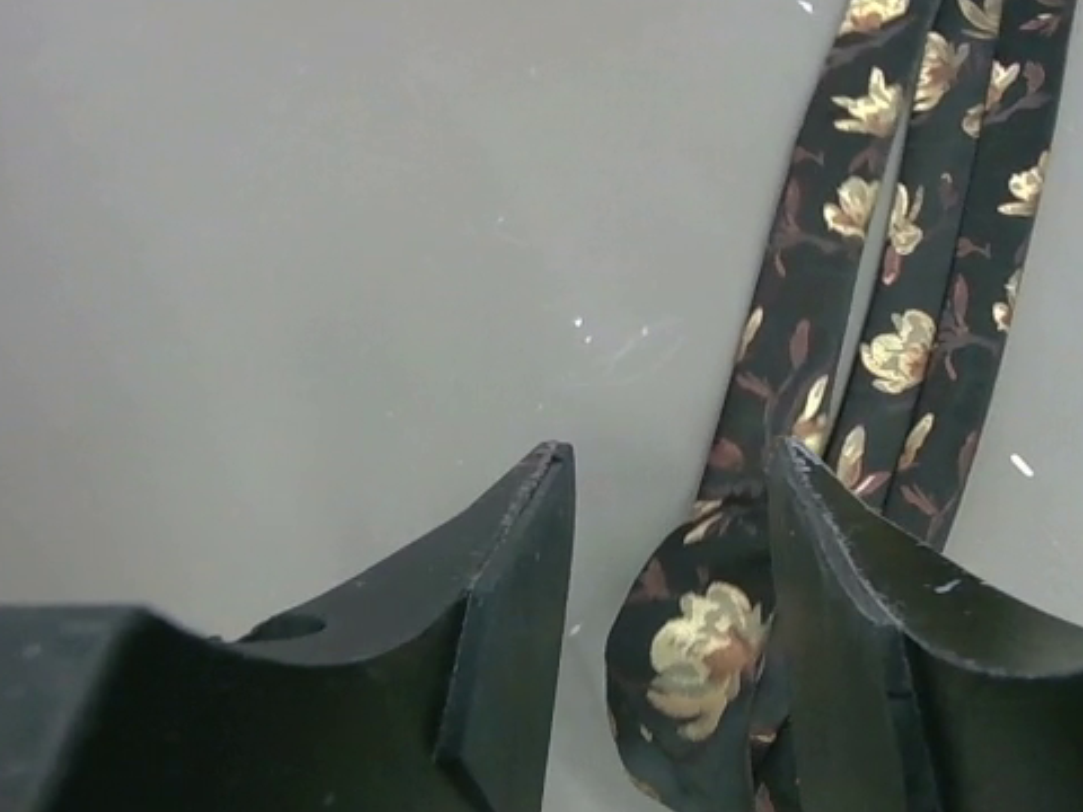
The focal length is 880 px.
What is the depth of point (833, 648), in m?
0.089
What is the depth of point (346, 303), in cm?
27.6
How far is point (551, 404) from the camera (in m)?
0.267
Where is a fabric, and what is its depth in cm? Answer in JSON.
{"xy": [951, 46], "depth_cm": 32.5}
